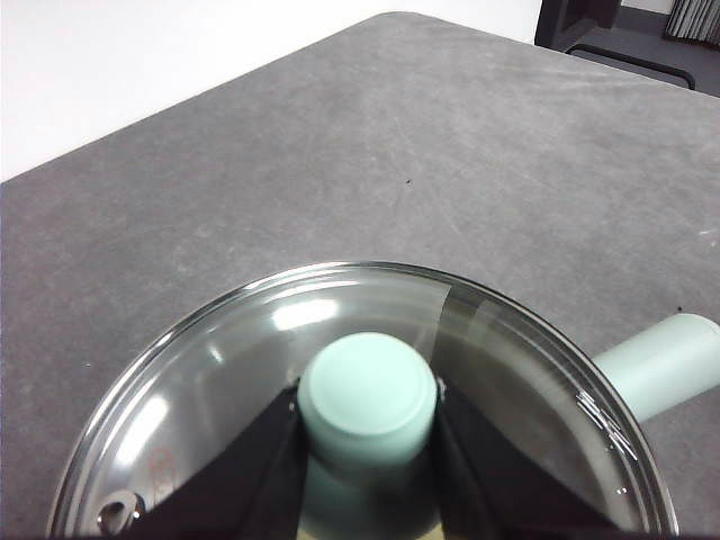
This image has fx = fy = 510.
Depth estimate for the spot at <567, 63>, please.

26.1 in from the camera.

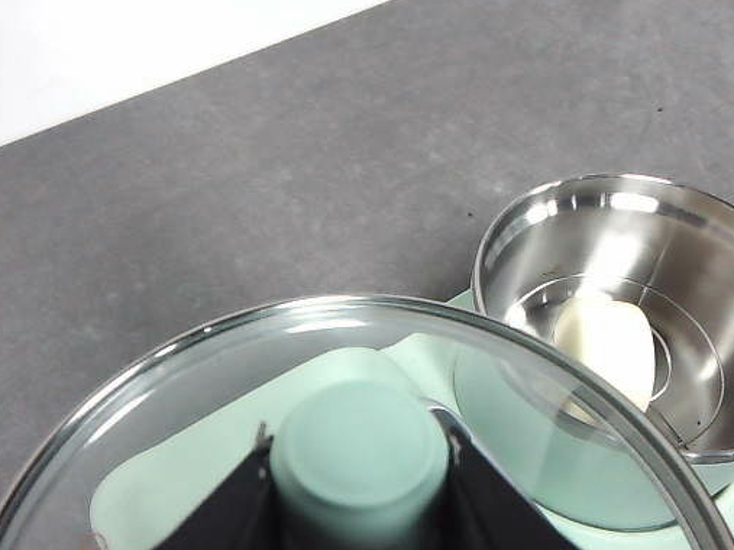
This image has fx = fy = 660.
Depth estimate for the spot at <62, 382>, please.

16.8 in from the camera.

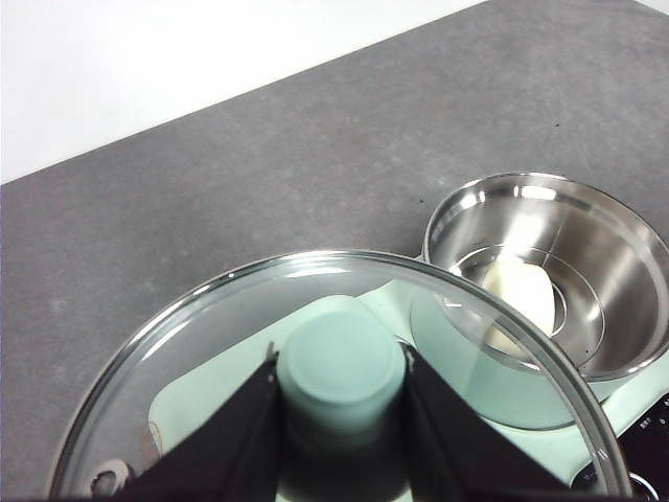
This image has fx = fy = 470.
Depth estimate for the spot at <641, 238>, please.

12.7 in from the camera.

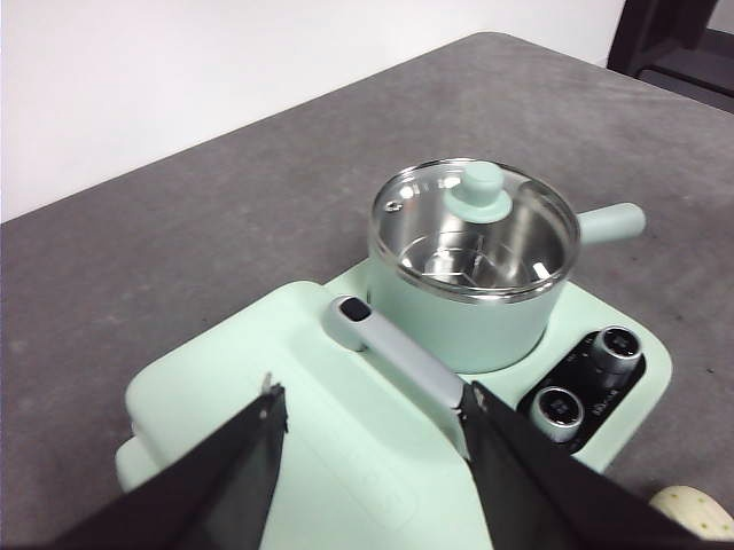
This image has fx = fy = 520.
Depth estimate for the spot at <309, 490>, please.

11.9 in from the camera.

